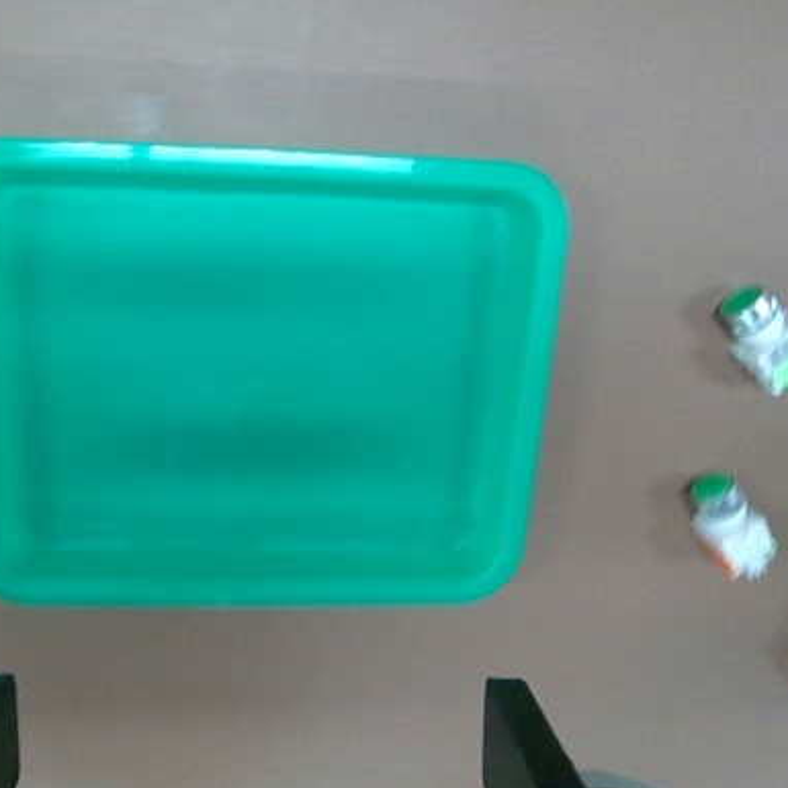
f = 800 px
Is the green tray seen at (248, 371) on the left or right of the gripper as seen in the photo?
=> left
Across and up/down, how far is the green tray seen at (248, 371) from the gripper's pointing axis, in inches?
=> 0.9 to the left and 2.0 up
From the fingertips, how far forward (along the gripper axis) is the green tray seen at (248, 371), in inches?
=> 11.9
